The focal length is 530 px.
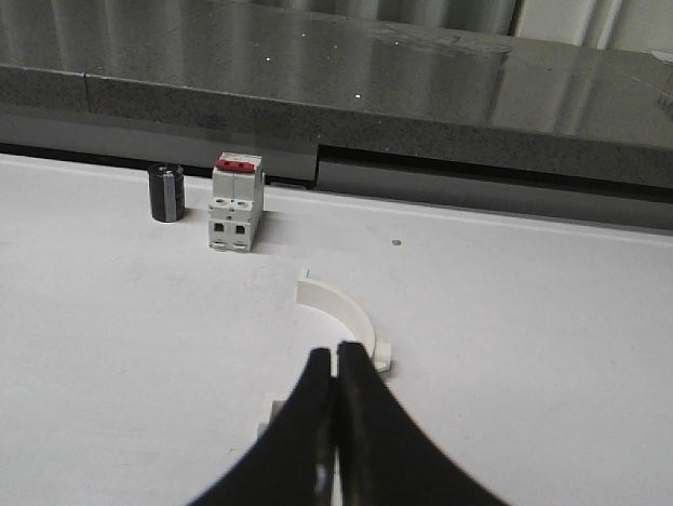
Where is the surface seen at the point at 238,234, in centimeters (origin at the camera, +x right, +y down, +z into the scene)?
(-8.3, -1.6, 44.8)

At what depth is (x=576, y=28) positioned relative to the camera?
39.81 inches

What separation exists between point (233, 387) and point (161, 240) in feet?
0.60

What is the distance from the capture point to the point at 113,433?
0.29 metres

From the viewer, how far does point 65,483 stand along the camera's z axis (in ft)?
0.87

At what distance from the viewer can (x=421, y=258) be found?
48.1cm

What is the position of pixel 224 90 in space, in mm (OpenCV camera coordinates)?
(-110, -159, 518)

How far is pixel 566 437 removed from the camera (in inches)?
12.84

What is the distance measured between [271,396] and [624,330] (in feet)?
0.94

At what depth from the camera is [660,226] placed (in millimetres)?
573

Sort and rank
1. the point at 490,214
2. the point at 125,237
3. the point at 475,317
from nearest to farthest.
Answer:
the point at 475,317
the point at 125,237
the point at 490,214

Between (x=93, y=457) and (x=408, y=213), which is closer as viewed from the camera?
(x=93, y=457)

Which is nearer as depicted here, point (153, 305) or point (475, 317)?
point (153, 305)

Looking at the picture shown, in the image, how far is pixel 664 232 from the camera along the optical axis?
1.890ft

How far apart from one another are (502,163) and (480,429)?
0.952ft

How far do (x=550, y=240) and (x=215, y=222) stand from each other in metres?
0.33

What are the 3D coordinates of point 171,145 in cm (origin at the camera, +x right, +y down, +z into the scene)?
(-17.2, -11.2, 55.3)

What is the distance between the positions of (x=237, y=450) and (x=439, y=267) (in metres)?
0.25

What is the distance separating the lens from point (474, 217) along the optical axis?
0.56m

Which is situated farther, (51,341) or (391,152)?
(391,152)

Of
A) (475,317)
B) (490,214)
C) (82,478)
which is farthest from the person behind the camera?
(490,214)

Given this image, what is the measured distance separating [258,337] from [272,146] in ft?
0.79

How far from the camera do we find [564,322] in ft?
1.39
